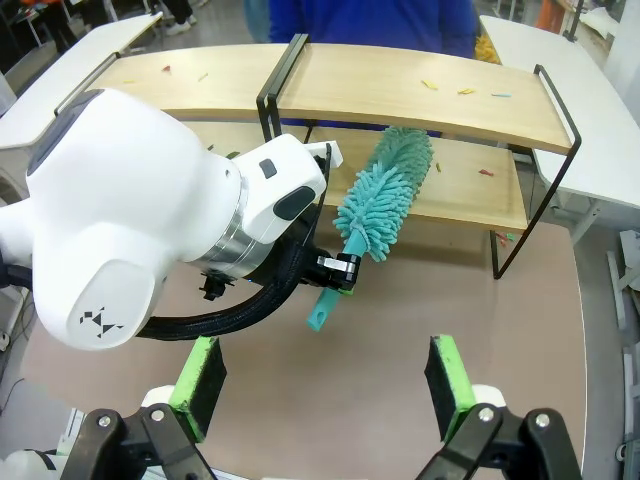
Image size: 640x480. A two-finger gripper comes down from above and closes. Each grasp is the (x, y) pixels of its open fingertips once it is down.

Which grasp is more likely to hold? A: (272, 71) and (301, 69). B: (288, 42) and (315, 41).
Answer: A

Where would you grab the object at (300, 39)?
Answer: [[263, 74], [306, 74]]

